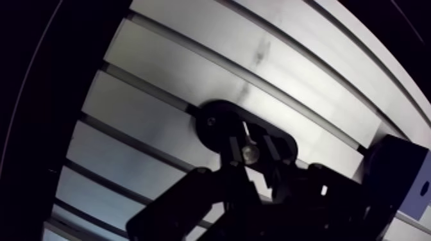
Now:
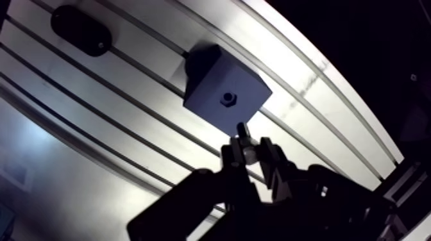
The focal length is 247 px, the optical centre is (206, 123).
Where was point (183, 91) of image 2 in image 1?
hidden
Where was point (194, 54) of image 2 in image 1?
[376, 150]
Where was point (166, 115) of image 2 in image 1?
hidden
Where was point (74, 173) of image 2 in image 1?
out of view
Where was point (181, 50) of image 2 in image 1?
[357, 145]
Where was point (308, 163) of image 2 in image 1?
[425, 215]
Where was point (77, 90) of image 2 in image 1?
hidden
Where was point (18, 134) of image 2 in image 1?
out of view
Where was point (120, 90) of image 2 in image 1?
hidden
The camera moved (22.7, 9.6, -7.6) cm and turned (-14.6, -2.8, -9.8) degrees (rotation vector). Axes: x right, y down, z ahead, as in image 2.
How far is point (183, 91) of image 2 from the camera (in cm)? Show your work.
In image 1: hidden, so can't triangulate
Depth ≈ 34.4 cm
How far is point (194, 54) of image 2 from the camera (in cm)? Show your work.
In image 1: (376, 150)
Lens distortion: too large to triangulate
Depth ≈ 31.3 cm
